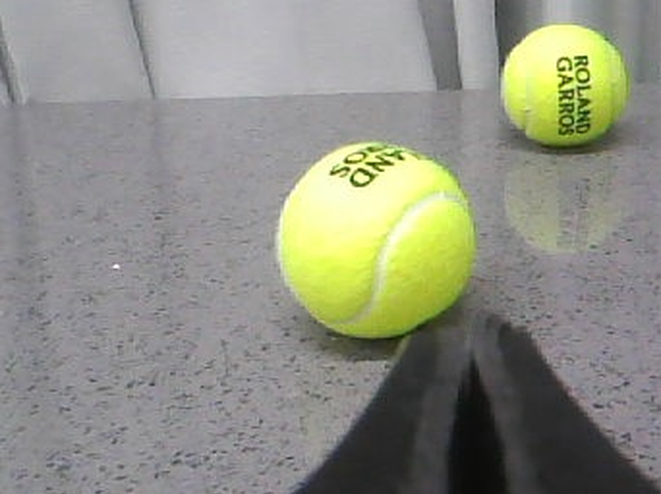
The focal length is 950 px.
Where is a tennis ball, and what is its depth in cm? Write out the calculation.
Pixel: (375, 240)
Endpoints: (277, 240), (474, 240)
Span in pixels = 474 - 277 = 197 px
Real span: about 6.6 cm
Depth = focal length * real span / span in pixels = 950 * 6.6 / 197 = 31.8 cm
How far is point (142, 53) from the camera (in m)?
0.663
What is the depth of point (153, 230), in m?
0.440
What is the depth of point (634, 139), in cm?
54.0
